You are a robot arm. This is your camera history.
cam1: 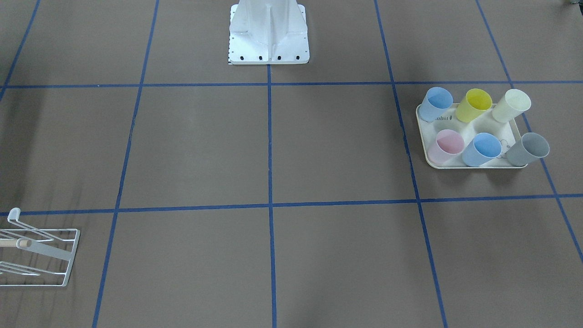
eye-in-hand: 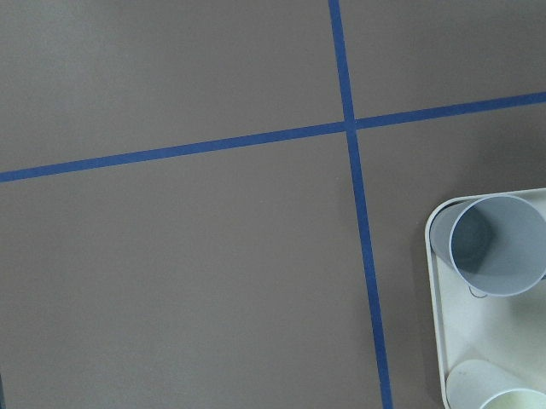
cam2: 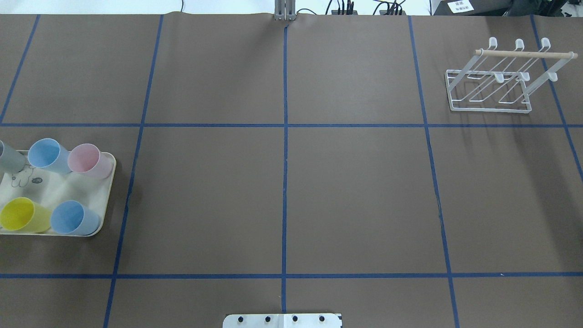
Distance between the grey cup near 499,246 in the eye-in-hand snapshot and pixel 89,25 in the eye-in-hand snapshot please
44.9 cm
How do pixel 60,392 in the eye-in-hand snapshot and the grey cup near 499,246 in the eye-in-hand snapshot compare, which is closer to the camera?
The grey cup near 499,246 in the eye-in-hand snapshot
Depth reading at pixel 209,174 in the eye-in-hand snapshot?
39.6 cm
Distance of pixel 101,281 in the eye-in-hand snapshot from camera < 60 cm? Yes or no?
Yes
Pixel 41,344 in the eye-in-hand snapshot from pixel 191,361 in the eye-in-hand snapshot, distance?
16.0 cm
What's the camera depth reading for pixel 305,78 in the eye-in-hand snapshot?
38.7 cm
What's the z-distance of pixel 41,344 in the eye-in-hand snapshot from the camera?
41.2 cm
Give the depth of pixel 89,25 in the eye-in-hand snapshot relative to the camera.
40.0 cm
